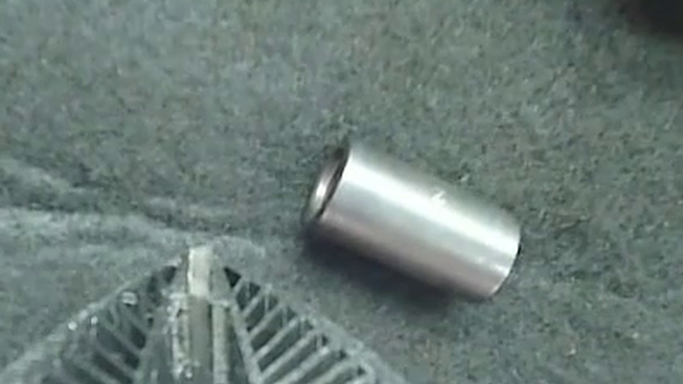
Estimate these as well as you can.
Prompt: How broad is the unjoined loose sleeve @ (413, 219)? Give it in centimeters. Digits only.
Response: 1.7

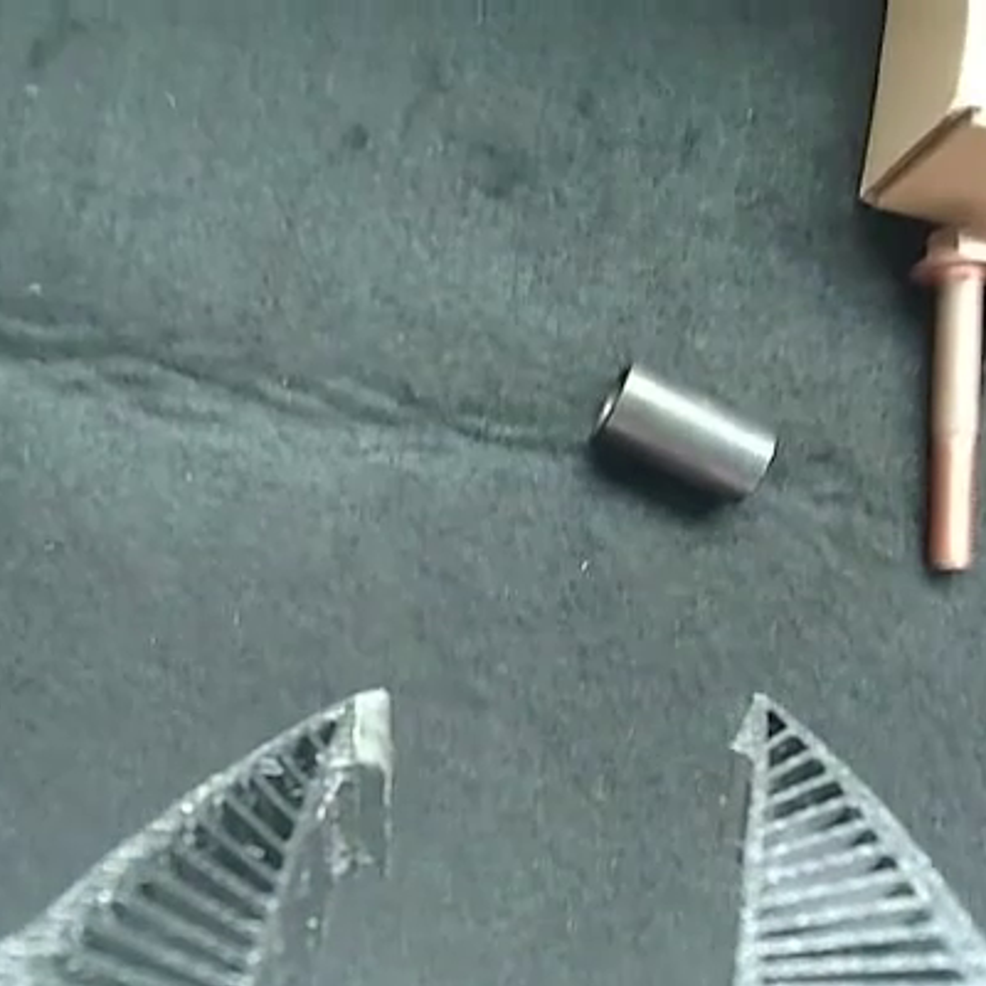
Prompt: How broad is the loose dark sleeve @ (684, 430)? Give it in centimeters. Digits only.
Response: 1.6

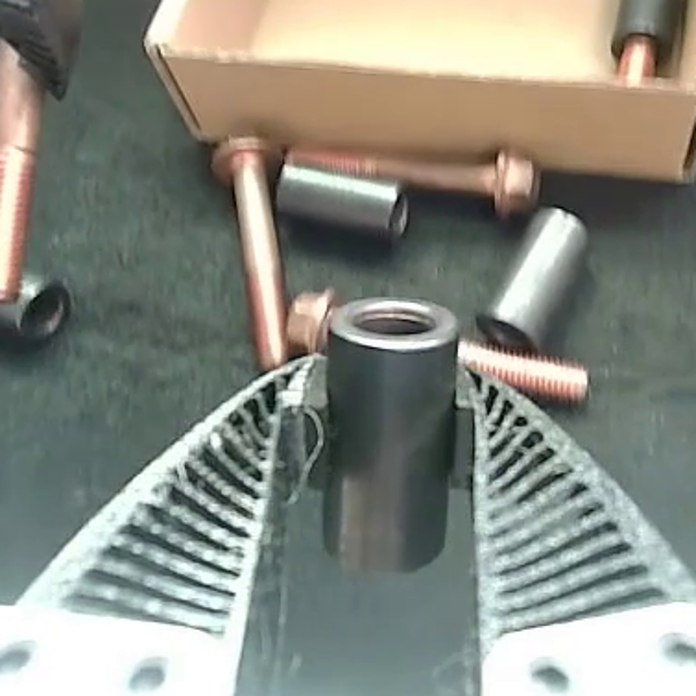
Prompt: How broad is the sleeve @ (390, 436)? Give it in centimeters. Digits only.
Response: 1.7

